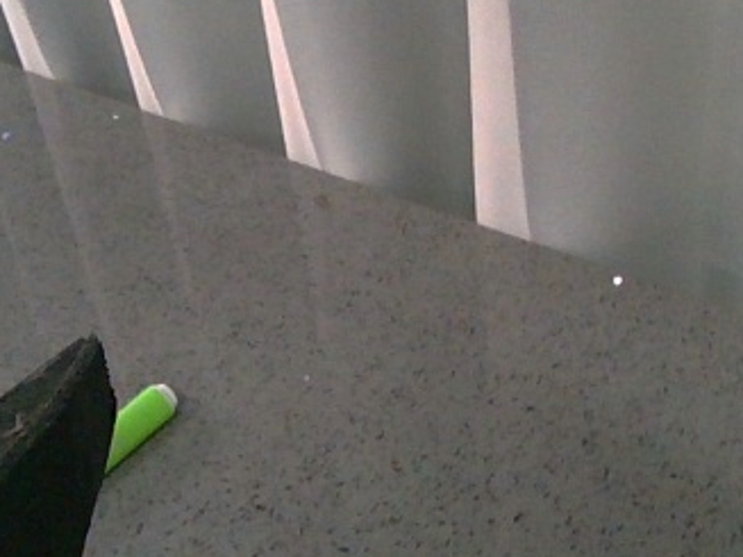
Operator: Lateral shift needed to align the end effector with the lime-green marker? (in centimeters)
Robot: 11.1cm to the left
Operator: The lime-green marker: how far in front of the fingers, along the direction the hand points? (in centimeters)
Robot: 20.4cm
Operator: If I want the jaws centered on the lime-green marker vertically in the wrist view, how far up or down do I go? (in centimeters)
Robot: 21.3cm down
